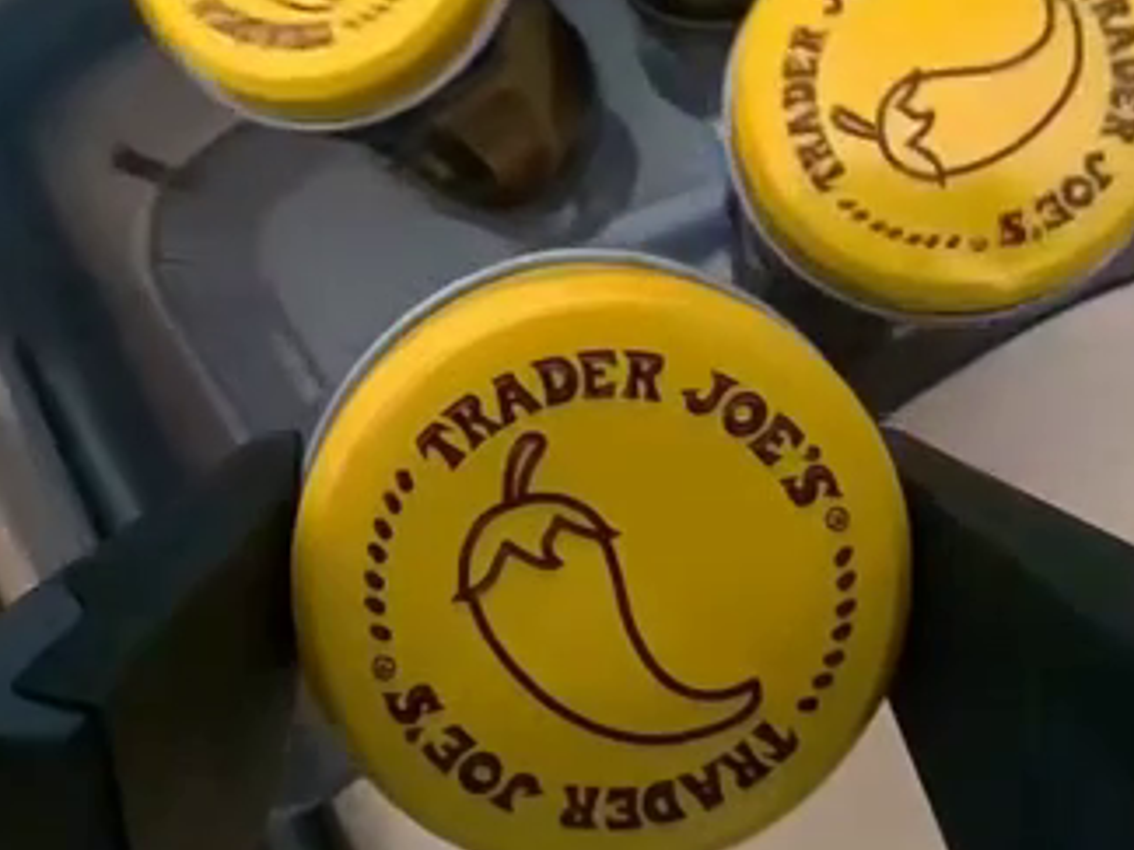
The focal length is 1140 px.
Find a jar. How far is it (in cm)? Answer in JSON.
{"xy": [600, 557], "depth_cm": 8.5}
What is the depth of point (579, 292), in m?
0.08
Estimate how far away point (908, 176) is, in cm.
12.2
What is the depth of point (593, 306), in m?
0.08
